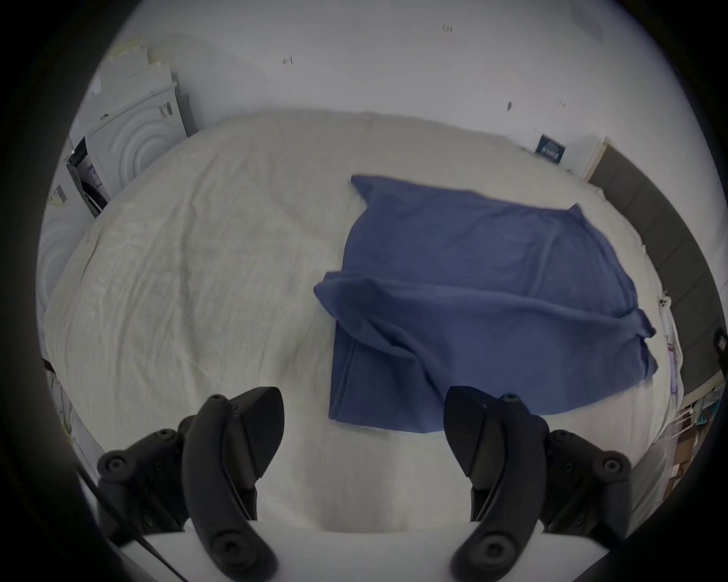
viewer distance to the spot at 224,374 = 15 cm
the spot at 330,465 depth value = 12 cm
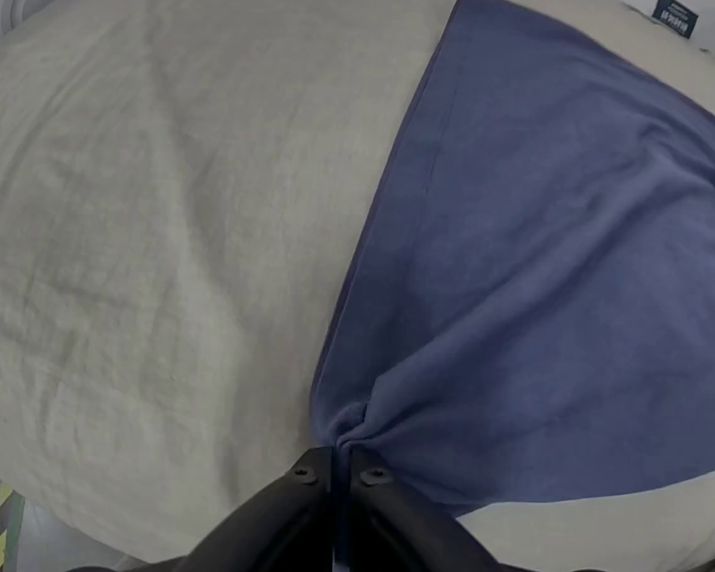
viewer distance to the spot at 348,397 = 12 cm
the spot at 129,555 depth value = 9 cm
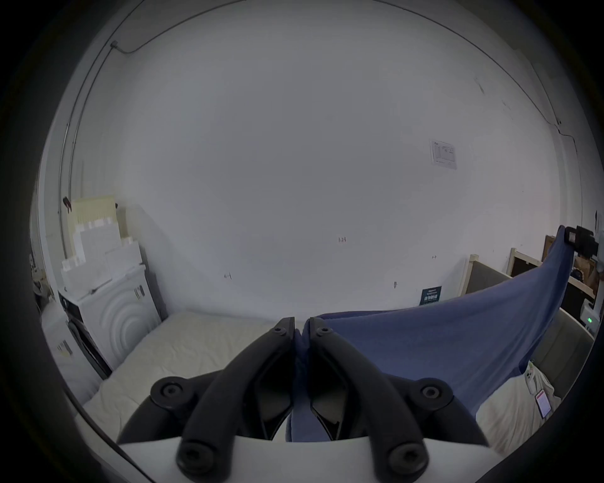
viewer distance to the spot at 261,331 = 87 cm
the spot at 171,281 depth value = 99 cm
